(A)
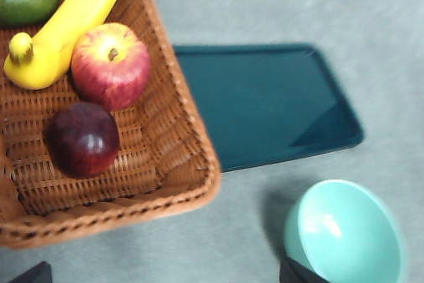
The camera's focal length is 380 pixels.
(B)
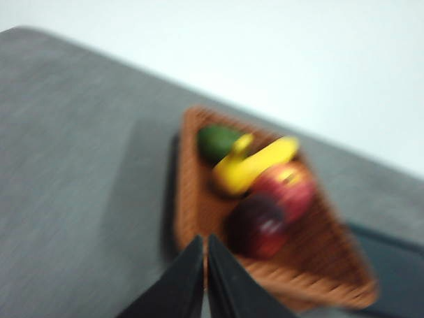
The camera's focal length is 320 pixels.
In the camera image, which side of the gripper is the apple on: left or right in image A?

left

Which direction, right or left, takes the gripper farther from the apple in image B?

left

